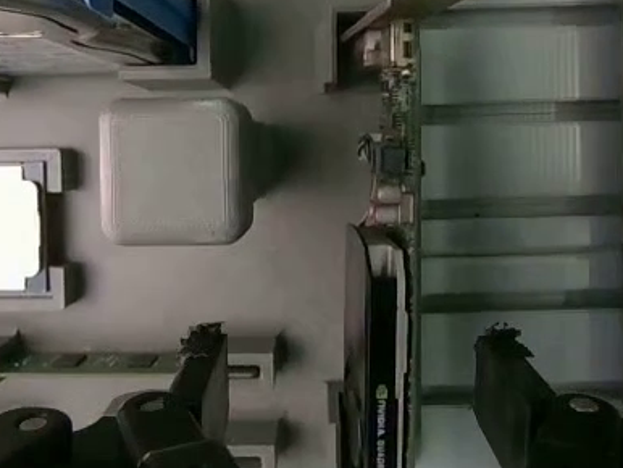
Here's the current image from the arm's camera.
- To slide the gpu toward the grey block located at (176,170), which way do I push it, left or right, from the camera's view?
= left
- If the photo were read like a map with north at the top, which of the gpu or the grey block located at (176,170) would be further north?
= the grey block
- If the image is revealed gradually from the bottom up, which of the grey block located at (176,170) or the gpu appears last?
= the grey block
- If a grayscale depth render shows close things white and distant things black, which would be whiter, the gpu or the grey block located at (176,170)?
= the grey block
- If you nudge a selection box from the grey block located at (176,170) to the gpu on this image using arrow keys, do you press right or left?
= right
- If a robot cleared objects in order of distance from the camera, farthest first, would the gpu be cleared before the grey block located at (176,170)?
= yes
